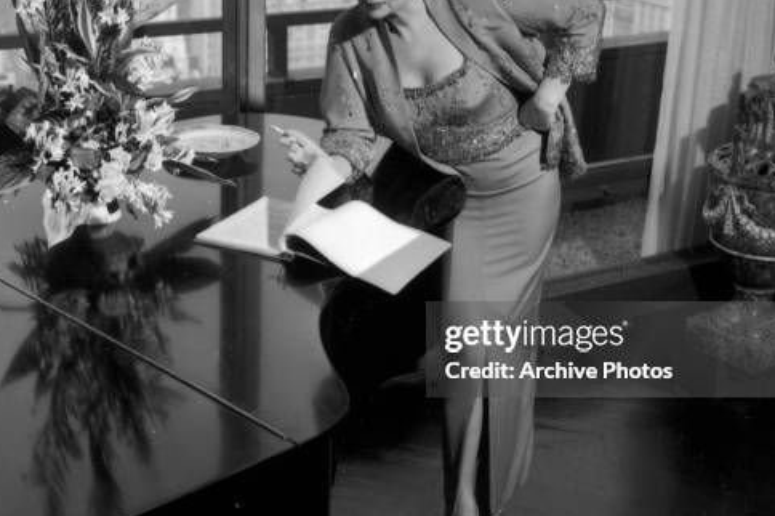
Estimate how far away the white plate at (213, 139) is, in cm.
321.9
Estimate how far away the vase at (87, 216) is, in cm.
250.6
